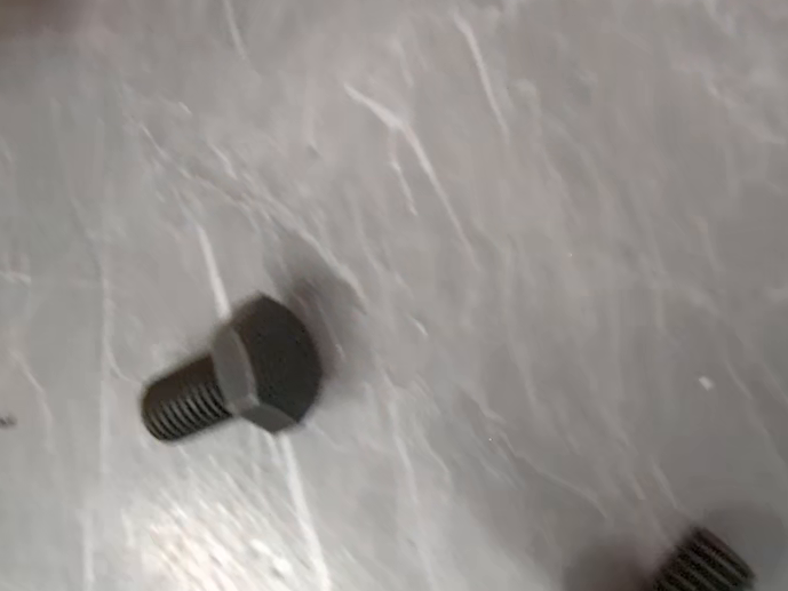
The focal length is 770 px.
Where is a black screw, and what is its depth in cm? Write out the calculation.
Position in the image: (254, 382)
Opposite edges: (181, 439), (308, 331)
Span in pixels = √((308 - 181)² + (439 - 331)²) = 167 px
True span ≈ 3.2 cm
Distance from the camera = focal length · true span / span in pixels = 770 · 3.2 / 167 = 14.8 cm
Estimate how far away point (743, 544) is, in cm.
13.3
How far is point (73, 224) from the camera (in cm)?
17.1
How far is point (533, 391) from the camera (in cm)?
14.3
